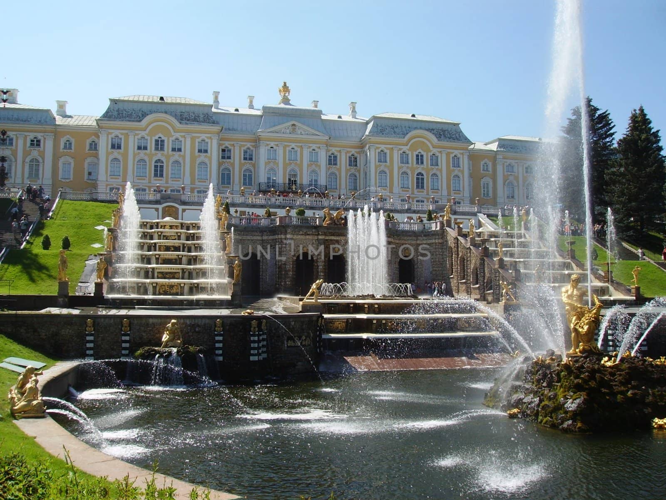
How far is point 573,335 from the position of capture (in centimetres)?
1689

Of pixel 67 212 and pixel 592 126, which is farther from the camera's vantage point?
pixel 592 126

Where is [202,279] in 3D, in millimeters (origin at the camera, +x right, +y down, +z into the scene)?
(-6830, 1531, 31859)

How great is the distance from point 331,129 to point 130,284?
42956 mm

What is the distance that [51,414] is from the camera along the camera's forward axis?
1491 centimetres

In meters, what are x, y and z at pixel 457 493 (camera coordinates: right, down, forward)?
(2.09, 4.09, 10.25)

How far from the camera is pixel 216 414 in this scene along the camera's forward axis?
15.8 meters

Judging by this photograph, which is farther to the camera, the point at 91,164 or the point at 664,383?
the point at 91,164

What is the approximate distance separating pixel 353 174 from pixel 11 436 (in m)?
59.0

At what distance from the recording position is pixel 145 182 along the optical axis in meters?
61.8

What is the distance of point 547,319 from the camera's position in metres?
28.8

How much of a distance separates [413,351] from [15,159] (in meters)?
53.6

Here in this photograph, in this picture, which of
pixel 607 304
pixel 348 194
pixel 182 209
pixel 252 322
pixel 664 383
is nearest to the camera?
pixel 664 383

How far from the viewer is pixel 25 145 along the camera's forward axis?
63312mm

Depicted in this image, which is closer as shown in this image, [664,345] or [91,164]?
[664,345]

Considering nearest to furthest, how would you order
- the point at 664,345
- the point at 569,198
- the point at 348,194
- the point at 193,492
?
the point at 193,492 → the point at 664,345 → the point at 569,198 → the point at 348,194

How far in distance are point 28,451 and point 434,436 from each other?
816 centimetres

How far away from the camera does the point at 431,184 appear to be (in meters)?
67.2

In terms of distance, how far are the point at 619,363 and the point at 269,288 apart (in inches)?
1031

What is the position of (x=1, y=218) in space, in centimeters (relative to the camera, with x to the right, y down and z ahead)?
(-2247, -210, 4144)

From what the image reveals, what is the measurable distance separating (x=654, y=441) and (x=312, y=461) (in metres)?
7.47

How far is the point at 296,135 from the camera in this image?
65000 millimetres

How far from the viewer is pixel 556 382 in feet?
50.2
